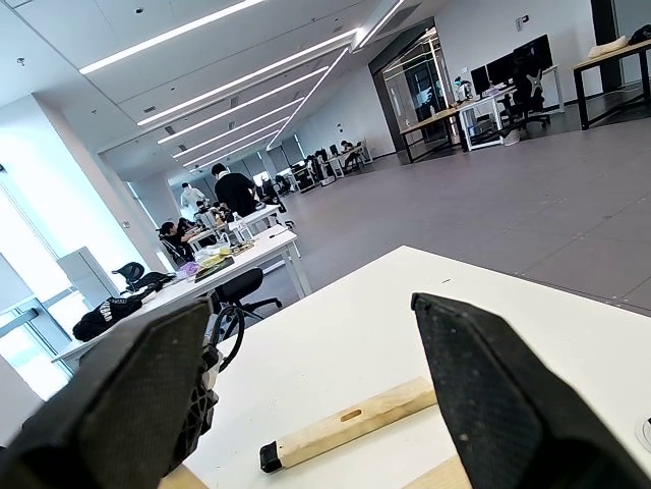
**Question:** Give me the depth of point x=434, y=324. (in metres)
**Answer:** 0.086 meters

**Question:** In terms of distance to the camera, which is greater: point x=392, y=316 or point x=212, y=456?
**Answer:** point x=392, y=316

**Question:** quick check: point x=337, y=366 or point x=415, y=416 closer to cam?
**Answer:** point x=415, y=416

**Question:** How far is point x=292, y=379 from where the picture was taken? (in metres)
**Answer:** 0.534 meters

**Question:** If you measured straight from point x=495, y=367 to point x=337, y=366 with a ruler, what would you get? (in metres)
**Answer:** 0.474 meters

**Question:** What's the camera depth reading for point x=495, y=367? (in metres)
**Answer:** 0.060 meters

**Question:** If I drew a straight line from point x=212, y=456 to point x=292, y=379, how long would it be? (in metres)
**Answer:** 0.160 meters

